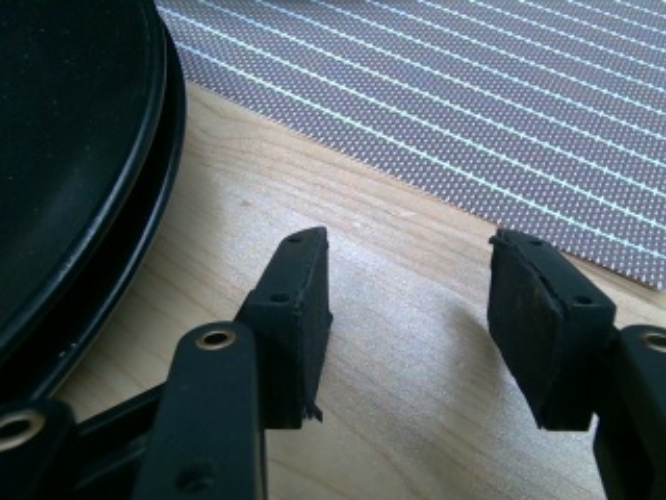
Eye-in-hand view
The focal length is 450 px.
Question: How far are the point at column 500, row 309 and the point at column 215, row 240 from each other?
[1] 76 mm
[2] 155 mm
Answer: [1] 76 mm

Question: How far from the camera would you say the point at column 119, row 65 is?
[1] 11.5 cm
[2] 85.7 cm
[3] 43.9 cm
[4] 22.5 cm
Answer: [1] 11.5 cm

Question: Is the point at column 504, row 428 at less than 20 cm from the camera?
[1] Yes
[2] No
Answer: [1] Yes

